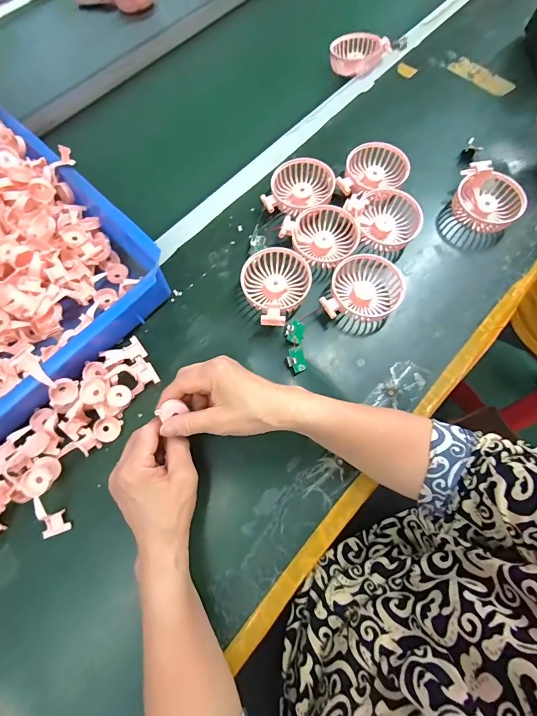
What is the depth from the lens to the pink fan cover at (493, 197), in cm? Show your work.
Edges: (450, 200), (527, 200)
True size across the view ≈ 10.9 cm
Size in the image = 527 - 450 = 77 px
Focal length ≈ 350 px
Depth = focal length × true size / size in the image = 350 × 10.9 / 77 = 49.5 cm
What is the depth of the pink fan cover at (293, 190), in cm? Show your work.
Edges: (259, 198), (331, 198)
True size across the view ≈ 10.6 cm
Size in the image = 331 - 259 = 72 px
Depth = focal length × true size / size in the image = 350 × 10.6 / 72 = 51.5 cm
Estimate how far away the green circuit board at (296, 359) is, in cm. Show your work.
Edges: (295, 346), (295, 375)
True size across the view ≈ 3.7 cm
Size in the image = 375 - 346 = 29 px
Depth = focal length × true size / size in the image = 350 × 3.7 / 29 = 44.7 cm
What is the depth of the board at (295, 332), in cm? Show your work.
Edges: (294, 320), (294, 345)
True size across the view ≈ 3.2 cm
Size in the image = 345 - 320 = 25 px
Depth = focal length × true size / size in the image = 350 × 3.2 / 25 = 44.8 cm
